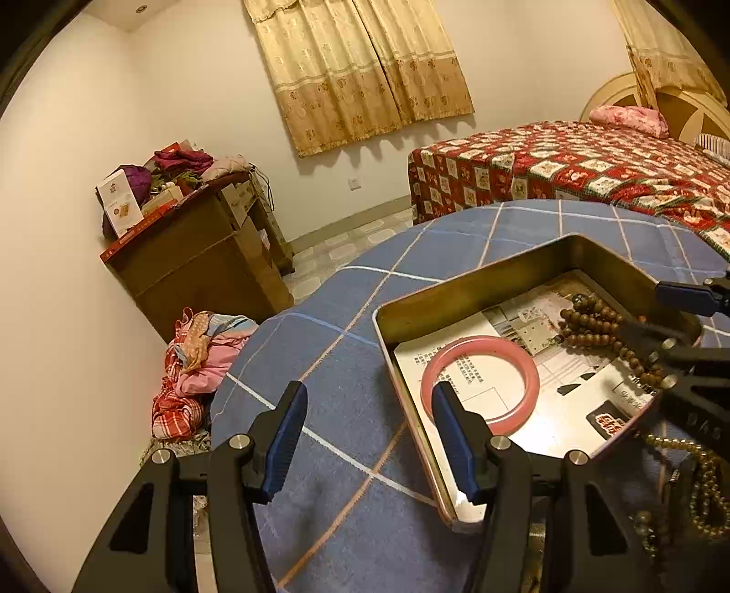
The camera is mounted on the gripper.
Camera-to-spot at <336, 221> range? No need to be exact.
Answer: 87 inches.
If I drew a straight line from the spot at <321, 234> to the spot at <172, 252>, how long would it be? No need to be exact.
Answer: 57 inches.
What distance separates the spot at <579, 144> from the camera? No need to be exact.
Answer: 26 inches.
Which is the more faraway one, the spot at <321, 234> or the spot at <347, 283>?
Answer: The spot at <321, 234>.
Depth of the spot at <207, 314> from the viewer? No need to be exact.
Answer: 40 inches.
